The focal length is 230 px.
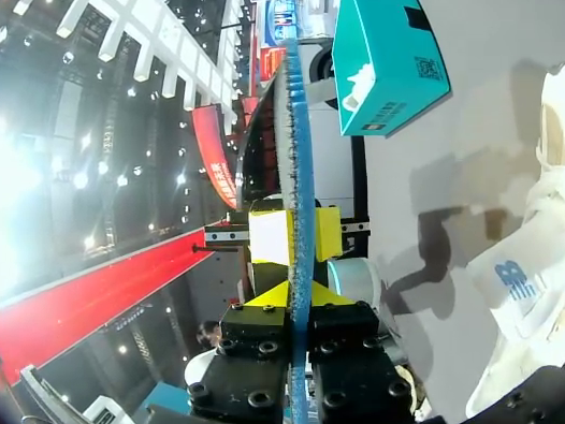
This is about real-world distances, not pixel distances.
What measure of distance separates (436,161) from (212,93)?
7371 mm

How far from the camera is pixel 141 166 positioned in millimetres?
4740

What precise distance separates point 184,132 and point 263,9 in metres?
4.797

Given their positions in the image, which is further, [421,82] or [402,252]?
[402,252]

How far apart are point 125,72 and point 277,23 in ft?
14.702

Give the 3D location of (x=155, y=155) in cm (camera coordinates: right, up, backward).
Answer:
(-330.4, 141.5, -508.5)

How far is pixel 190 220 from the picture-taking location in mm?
6207

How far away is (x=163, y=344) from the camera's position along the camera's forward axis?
481.4cm

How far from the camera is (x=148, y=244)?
5.049 m

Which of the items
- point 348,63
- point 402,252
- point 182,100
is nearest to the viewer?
point 402,252

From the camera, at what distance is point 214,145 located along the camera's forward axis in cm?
571.1

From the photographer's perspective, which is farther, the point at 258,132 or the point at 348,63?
the point at 258,132

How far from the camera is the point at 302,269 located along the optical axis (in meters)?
0.084

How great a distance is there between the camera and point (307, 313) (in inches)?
3.37

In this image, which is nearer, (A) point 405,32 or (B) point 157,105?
(A) point 405,32

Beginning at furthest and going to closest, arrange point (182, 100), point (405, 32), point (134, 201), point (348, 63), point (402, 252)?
point (182, 100), point (134, 201), point (348, 63), point (402, 252), point (405, 32)

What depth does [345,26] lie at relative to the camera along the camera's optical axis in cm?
44.1

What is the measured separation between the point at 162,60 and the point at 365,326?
7.073 m

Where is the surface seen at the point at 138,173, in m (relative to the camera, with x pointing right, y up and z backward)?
(-3.530, 0.886, -4.679)

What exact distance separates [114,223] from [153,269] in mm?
1465

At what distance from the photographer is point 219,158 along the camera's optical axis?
5.721 meters

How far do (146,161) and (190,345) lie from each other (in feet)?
17.535

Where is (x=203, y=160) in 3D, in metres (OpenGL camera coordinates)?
(-2.152, 1.372, -5.801)
